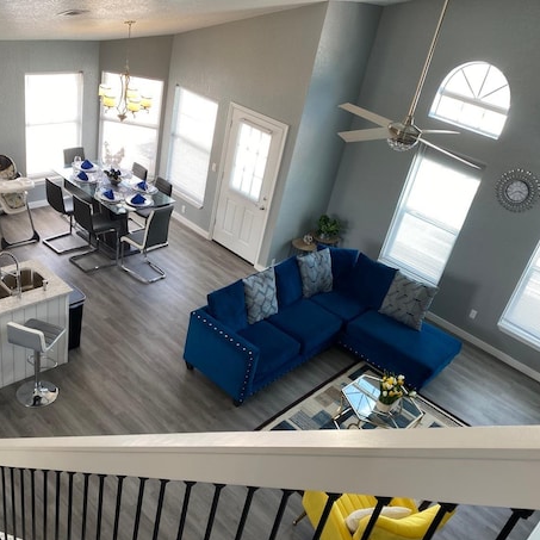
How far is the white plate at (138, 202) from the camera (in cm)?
757.8
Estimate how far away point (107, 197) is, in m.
7.63
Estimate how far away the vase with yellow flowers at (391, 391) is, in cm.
512.5
